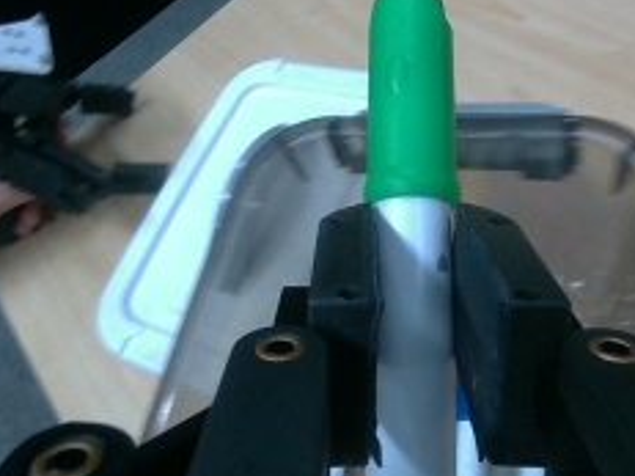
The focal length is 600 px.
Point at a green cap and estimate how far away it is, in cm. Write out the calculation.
Location: (413, 92)
Opposite edges: (369, 88), (452, 88)
Span in pixels = 452 - 369 = 83 px
Actual span ~ 1.7 cm
Depth = focal length * actual span / span in pixels = 600 * 1.7 / 83 = 12.3 cm
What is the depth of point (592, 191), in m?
0.229
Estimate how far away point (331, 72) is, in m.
0.437
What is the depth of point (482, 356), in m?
0.082
